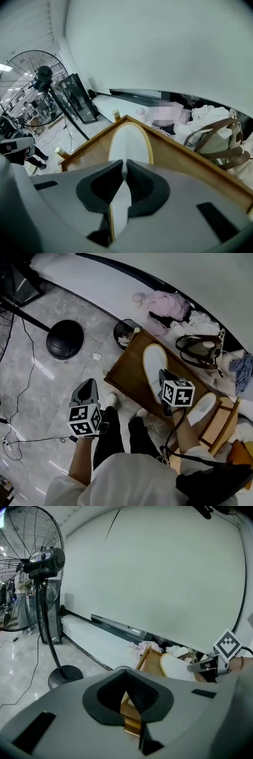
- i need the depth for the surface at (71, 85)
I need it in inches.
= 42.4
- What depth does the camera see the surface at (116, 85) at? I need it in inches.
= 31.4
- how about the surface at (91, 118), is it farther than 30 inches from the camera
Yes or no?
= Yes.
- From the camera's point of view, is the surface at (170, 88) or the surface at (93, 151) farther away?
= surface at (170, 88)
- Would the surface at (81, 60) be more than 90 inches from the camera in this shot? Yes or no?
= No.
